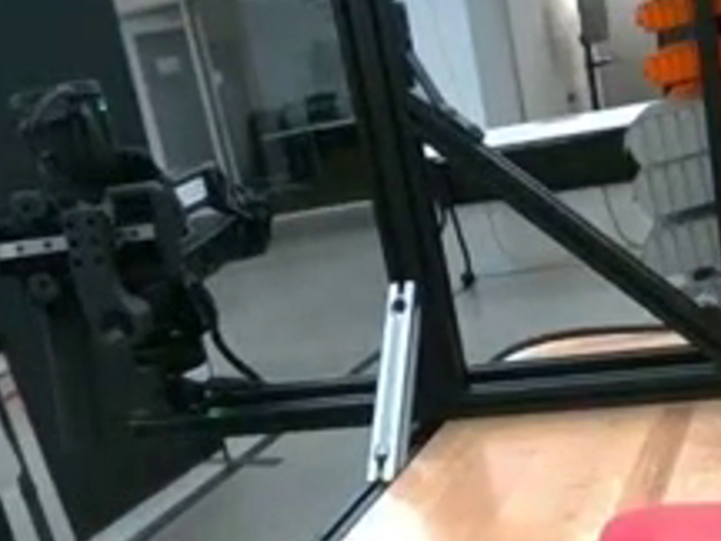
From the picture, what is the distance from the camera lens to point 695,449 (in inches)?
24.43

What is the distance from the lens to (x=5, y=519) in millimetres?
1966

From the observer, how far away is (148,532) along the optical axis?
89.78 inches

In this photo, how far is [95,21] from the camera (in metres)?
2.14

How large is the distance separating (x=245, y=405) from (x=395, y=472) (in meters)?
0.18

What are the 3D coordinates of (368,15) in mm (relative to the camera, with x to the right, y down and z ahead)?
(7, -155, 692)

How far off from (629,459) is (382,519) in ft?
0.50

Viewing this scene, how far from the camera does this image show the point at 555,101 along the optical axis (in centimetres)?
373.7

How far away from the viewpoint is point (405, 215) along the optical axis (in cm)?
71.3

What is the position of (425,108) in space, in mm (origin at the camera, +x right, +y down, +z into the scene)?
(43, -101, 702)

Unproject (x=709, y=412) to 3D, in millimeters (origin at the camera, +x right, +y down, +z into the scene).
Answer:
(224, 91, 673)

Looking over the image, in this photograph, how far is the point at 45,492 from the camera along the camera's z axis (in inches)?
80.56

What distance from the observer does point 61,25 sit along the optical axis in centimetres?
205.5

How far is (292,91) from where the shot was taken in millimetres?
3950
